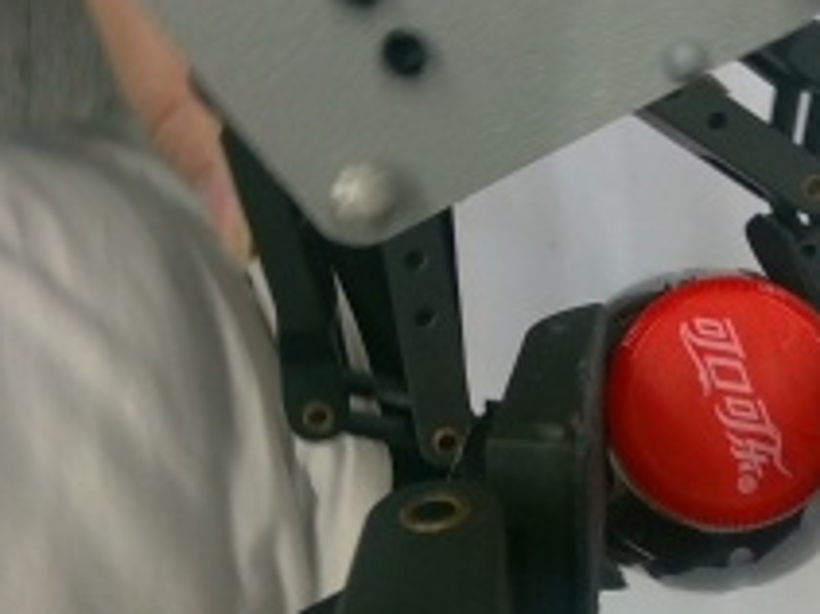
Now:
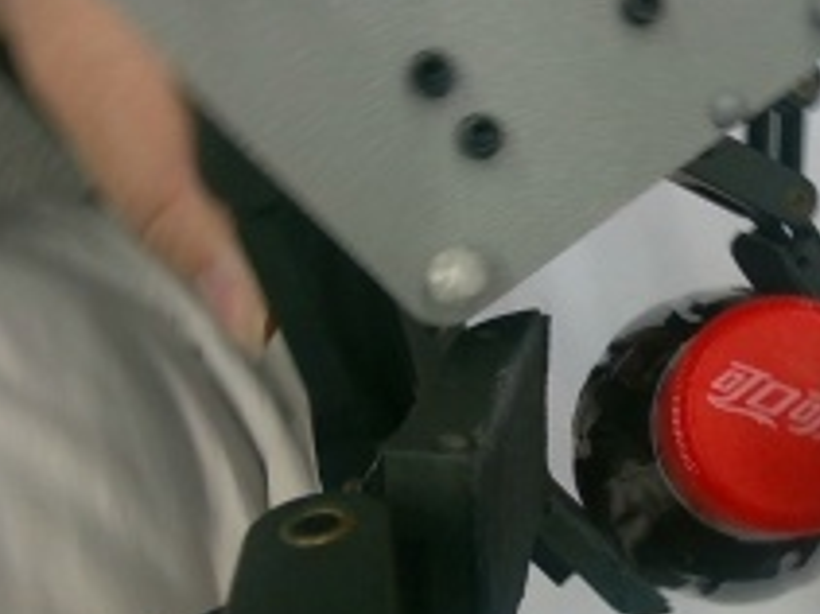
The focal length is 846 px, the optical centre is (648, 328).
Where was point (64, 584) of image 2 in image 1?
[77, 482]
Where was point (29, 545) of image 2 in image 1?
[49, 440]
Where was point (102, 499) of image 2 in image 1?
[128, 405]
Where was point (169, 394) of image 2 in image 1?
[209, 313]
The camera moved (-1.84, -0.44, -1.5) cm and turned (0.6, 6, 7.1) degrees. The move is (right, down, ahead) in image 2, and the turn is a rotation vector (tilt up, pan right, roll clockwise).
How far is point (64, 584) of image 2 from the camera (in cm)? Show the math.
Same point in image 1: (77, 482)
Lens distortion: small
Without the rotation = (77, 482) rotated by (-0.6, -6, -7.1) degrees = (-37, 585)
Disparity in x = -37 − 64 = -101 px
Pixels from centre = -37 − 648 = -685 px
Depth = (focal length × move right − pixels from centre × move ahead) / disparity = (846 × (-1.84) − (-685) × (-1.5)) / (-101) = (-1556.64 − 1027.5) / (-101) = -2584.14 / (-101) = 25.6 cm
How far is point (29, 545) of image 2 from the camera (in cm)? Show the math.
Same point in image 1: (49, 440)
Lens distortion: small
Without the rotation = (49, 440) rotated by (-0.6, -6, -7.1) degrees = (-75, 544)
Disparity in x = -75 − 29 = -104 px
Pixels from centre = -75 − 648 = -723 px
Depth = (focal length × move right − pixels from centre × move ahead) / disparity = (846 × (-1.84) − (-723) × (-1.5)) / (-104) = (-1556.64 − 1084.5) / (-104) = -2641.14 / (-104) = 25.4 cm
